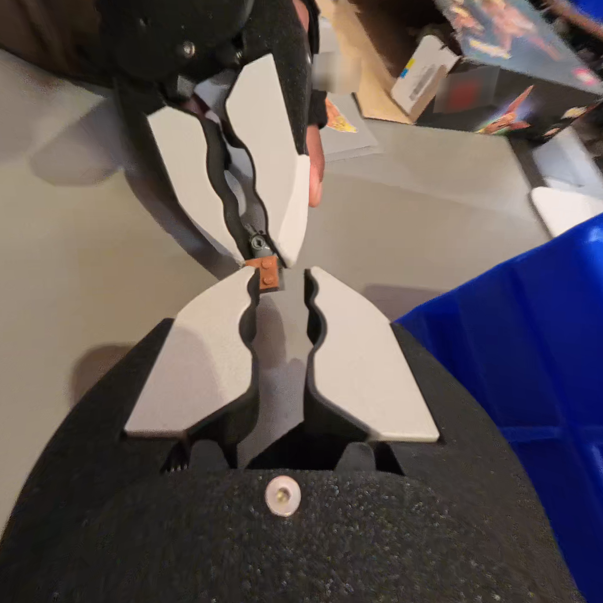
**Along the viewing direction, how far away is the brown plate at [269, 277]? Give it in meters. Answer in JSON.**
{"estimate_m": 0.144}

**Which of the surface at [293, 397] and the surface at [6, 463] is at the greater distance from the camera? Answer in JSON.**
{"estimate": "surface at [293, 397]"}

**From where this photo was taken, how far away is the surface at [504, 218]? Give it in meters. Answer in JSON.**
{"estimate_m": 0.340}

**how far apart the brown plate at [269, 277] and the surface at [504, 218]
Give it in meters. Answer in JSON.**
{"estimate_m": 0.320}

